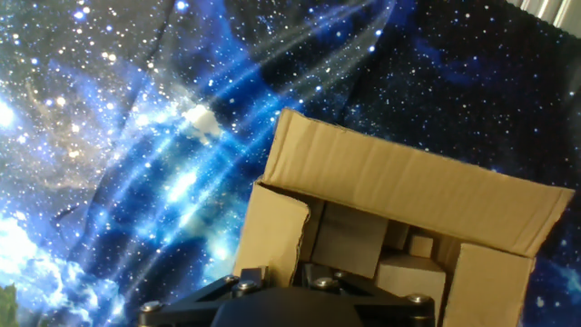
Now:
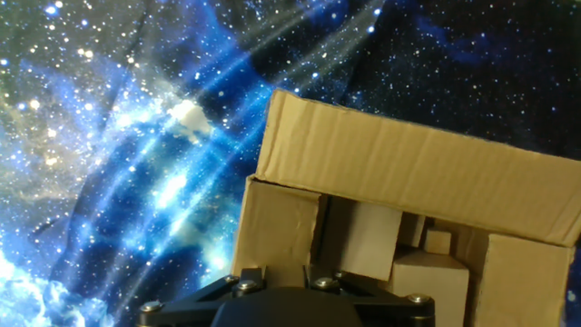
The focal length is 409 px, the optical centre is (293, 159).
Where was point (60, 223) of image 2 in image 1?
[79, 210]
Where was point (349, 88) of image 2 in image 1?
[348, 102]
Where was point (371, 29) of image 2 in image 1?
[372, 48]
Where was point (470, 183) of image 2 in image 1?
[447, 198]
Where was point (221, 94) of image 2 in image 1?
[231, 100]
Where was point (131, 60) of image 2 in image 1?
[150, 65]
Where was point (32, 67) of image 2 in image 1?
[59, 67]
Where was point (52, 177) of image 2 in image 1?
[74, 168]
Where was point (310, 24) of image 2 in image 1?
[317, 40]
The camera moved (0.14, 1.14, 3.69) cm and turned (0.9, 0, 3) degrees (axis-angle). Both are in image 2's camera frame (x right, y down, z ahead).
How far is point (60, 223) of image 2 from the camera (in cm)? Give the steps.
Match in image 1: (79, 210)
Lens distortion: small
Without the rotation = (79, 210) rotated by (-0.9, 0, -3) degrees = (82, 228)
Parallax in x = 82 − 60 = 22 px
Pixels from centre = 82 − 293 = -211 px
Depth = (focal length × move right − pixels from centre × move ahead) / parallax = (409 × 0.14 − (-211) × 3.69) / 22 = (57.26 − (-778.59)) / 22 = 835.85 / 22 = 38.0 cm
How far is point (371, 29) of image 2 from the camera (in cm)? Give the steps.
Match in image 1: (372, 48)
Lens distortion: small
Without the rotation = (372, 48) rotated by (-0.9, 0, -3) degrees = (366, 51)
Parallax in y = 51 − 29 = 22 px
Pixels from centre = 51 − 159 = -108 px
Depth = (focal length × move down − pixels from centre × move ahead) / parallax = (409 × 1.14 − (-108) × 3.69) / 22 = (466.26 − (-398.52)) / 22 = 864.78 / 22 = 39.3 cm
